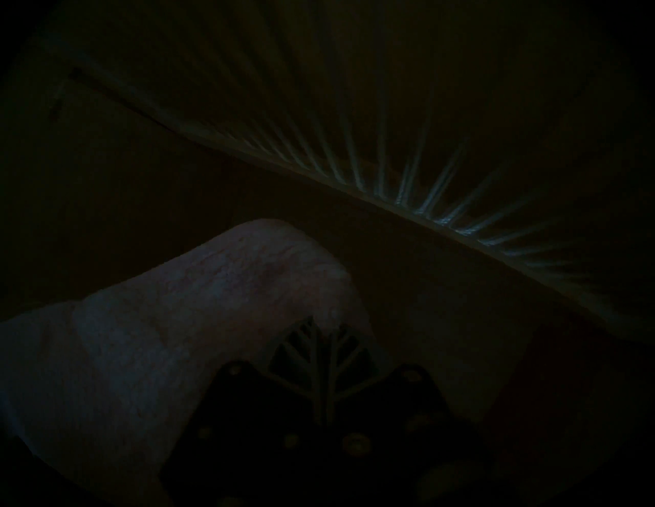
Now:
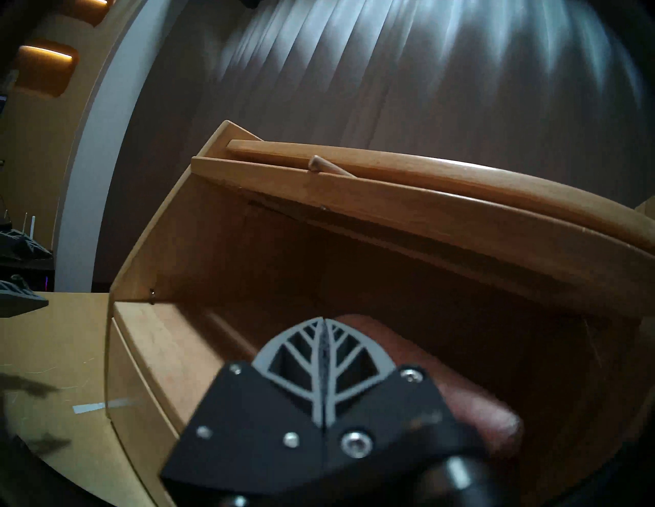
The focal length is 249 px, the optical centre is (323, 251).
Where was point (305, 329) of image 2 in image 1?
on the gripper
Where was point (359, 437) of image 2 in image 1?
on the gripper
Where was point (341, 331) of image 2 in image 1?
on the gripper
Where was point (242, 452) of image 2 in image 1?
on the gripper
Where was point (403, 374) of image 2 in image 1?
on the gripper
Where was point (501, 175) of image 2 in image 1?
moved
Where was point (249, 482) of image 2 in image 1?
on the gripper
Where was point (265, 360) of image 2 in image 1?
on the gripper
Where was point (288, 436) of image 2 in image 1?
on the gripper
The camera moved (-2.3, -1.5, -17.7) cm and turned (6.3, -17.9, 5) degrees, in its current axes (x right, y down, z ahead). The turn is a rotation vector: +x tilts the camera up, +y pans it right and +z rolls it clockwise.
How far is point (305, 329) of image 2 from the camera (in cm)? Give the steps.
In image 1: it moves with the camera, so can't triangulate
Depth by eye ≈ 10.9 cm
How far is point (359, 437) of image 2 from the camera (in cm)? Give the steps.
In image 1: it moves with the camera, so can't triangulate
Depth by eye ≈ 5.3 cm
